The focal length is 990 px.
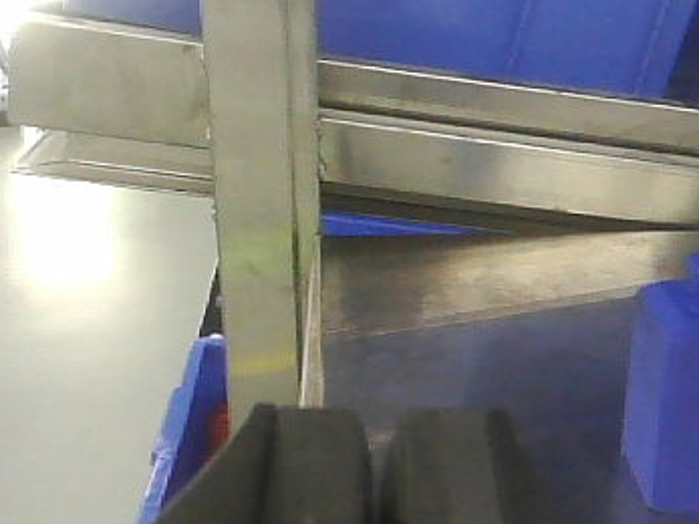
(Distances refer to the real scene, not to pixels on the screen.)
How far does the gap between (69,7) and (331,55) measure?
170 millimetres

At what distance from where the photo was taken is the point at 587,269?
0.555 meters

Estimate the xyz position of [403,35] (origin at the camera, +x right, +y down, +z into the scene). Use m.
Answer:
(0.037, -0.156, 0.683)

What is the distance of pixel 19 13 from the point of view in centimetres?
62.3

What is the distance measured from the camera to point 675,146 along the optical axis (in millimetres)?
644

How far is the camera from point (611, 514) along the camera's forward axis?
13.51 inches

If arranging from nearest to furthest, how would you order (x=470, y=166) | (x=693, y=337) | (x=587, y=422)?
1. (x=693, y=337)
2. (x=587, y=422)
3. (x=470, y=166)

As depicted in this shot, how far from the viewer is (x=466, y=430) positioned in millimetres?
107

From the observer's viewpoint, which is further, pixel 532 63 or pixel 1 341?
pixel 1 341

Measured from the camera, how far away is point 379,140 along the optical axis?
0.583m

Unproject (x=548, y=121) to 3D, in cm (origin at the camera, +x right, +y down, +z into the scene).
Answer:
(12.7, -8.9, 63.4)

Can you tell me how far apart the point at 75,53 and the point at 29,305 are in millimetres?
1718

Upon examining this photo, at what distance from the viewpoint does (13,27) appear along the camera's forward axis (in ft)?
2.015

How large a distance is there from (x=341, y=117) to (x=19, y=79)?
0.666ft

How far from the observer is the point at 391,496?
9.5cm

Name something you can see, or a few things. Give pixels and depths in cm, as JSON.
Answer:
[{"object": "steel upright post", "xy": [258, 107], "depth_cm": 56.6}]

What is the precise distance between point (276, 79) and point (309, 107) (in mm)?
25

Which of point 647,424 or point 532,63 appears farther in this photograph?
point 532,63
